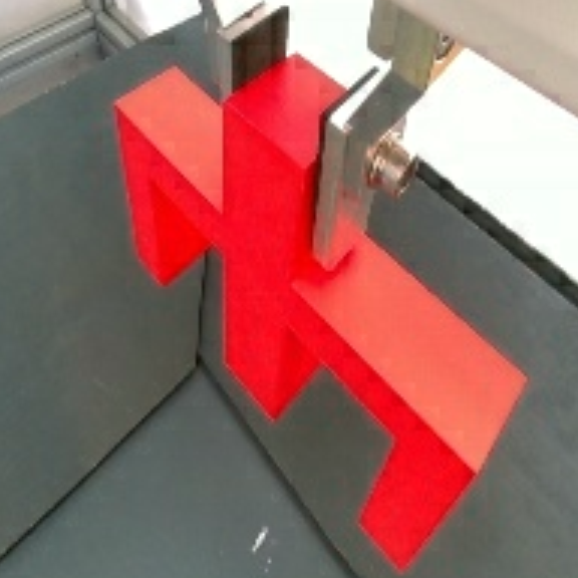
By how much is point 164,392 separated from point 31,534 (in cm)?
12.8

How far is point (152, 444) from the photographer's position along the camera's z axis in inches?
15.29

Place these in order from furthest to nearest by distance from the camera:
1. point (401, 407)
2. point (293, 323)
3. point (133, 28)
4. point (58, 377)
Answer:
point (133, 28), point (58, 377), point (293, 323), point (401, 407)

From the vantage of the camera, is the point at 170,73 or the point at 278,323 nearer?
the point at 278,323

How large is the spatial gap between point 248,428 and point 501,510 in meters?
0.196

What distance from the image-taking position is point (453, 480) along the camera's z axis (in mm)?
129

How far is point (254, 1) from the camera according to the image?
13.1 centimetres

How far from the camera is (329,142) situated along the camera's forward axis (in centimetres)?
11.4

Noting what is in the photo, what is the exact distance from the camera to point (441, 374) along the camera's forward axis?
135mm

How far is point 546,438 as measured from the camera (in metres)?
0.297

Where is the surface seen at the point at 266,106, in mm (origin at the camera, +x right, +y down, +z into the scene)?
(-6, -38, 131)

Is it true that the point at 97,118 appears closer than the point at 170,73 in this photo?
No

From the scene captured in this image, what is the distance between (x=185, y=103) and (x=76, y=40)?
0.684 metres

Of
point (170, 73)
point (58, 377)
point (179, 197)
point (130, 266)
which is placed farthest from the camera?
point (130, 266)

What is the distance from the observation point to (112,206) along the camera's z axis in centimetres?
37.0

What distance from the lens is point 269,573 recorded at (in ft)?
1.142

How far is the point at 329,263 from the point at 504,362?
0.055 m

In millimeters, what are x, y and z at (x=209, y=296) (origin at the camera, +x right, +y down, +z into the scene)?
(-72, 5, 420)

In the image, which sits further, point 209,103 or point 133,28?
point 133,28

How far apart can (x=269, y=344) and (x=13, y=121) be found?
0.893ft

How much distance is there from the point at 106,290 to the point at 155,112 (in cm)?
21.9

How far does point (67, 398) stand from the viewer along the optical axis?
35.4 centimetres

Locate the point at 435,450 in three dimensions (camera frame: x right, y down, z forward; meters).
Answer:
(0.039, 0.033, 0.129)
